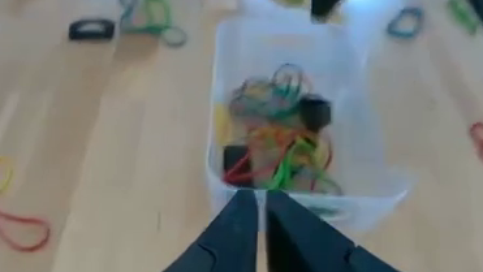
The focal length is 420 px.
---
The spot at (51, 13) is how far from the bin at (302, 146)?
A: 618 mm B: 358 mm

B

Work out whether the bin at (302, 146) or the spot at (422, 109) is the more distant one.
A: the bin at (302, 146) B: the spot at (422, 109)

B

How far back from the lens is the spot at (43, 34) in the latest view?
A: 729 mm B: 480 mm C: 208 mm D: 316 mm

B

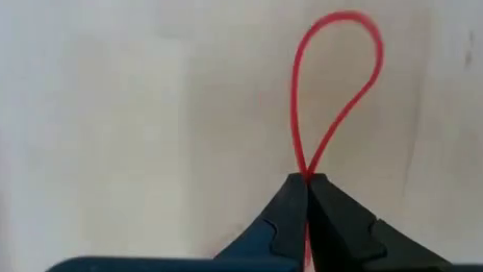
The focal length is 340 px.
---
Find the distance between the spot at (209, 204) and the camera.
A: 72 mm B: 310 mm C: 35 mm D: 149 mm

D

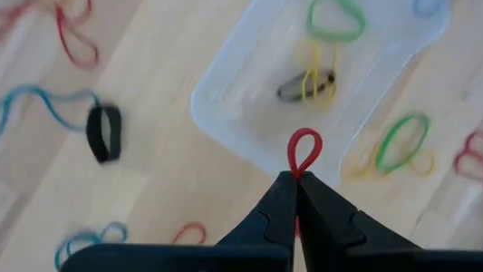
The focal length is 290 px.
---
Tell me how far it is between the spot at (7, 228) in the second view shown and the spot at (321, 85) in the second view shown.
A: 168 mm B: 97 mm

A

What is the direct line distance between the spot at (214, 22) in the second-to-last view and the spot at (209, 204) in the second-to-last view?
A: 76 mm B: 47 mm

A

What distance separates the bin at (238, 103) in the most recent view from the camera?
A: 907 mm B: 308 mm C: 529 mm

B

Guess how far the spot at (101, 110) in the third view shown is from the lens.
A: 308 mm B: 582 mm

A

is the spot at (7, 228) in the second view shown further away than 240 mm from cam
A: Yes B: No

B

